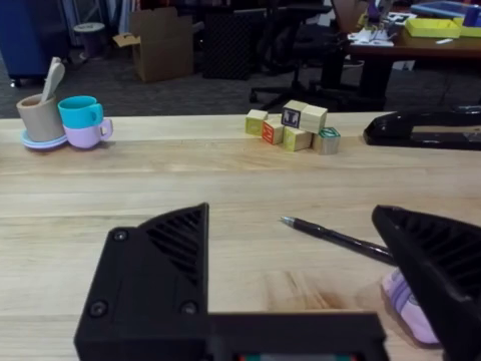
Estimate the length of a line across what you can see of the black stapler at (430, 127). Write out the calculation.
True size: about 5.5 cm
Edges: (430, 111), (430, 147)
Size in the image = 147 - 111 = 36 px
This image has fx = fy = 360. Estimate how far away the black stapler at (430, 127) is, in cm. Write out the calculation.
Depth = focal length * true size / size in the image = 360 * 5.5 / 36 = 55.0 cm
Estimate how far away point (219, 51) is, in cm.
304.9
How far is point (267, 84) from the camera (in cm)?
309.8
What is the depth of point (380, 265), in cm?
37.6
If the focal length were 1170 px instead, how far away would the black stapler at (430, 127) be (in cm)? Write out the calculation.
Depth = focal length * true size / size in the image = 1170 * 5.5 / 36 = 178.8 cm
